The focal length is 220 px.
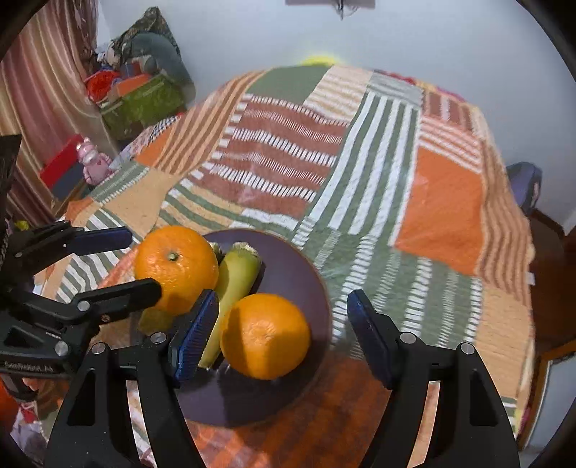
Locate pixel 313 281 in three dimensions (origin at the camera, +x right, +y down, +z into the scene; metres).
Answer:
(0.027, 0.037, 0.186)

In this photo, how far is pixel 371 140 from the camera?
27.9cm

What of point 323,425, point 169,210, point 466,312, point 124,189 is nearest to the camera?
point 323,425

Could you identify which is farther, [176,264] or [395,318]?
[395,318]

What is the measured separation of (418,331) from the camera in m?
0.152

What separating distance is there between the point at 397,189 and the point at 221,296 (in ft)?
0.756

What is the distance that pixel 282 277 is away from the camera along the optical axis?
0.197 meters

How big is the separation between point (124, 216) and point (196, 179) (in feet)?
0.423

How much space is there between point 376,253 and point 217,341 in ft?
0.533

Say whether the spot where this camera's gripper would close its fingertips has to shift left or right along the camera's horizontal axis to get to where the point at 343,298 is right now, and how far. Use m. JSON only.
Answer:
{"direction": "right", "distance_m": 0.053}

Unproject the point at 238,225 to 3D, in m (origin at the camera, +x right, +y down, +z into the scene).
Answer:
(-0.050, -0.015, 0.257)

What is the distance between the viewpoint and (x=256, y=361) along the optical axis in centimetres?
12.9

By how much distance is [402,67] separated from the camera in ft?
2.248

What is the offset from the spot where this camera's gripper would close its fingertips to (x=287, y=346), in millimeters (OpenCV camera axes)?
(3, 33, 3)

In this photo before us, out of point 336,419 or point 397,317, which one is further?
point 397,317

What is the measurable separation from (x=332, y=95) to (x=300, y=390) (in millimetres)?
408

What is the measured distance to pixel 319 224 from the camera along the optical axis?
24.5 centimetres

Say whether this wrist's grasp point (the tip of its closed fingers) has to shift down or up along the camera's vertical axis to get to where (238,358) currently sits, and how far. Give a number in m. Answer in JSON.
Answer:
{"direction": "down", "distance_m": 0.044}

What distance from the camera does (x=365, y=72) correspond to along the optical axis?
336mm

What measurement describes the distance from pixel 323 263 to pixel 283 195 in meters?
0.109

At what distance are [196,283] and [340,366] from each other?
125 mm

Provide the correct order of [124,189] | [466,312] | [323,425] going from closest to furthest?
[323,425], [466,312], [124,189]

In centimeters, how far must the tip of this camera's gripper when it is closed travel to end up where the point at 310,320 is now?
5.4

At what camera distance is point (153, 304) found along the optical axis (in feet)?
0.360

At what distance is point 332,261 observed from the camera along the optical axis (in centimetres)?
20.8

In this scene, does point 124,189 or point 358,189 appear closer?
point 358,189

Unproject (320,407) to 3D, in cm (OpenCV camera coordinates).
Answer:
(3.0, 12.7, 13.0)
